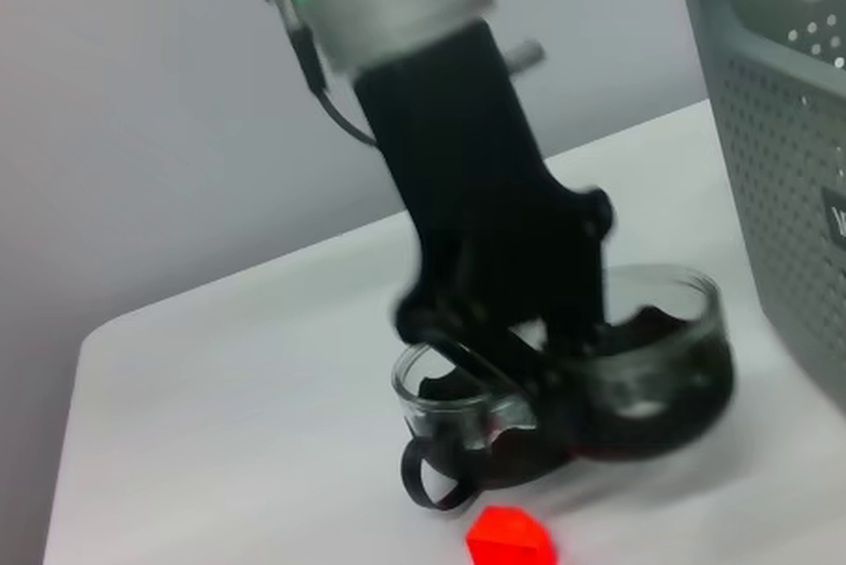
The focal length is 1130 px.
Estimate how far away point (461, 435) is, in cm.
46.3
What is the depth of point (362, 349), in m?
0.630
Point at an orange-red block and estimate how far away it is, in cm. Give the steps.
Position in the image: (505, 541)
Edges: (468, 535), (551, 546)
Apparent size = sqrt((551 - 468)**2 + (546 - 535)**2) = 84 px
Actual size ~ 3.3 cm
Distance = focal length * actual size / apparent size = 1130 * 3.3 / 84 = 44.4 cm
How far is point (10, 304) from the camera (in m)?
0.801
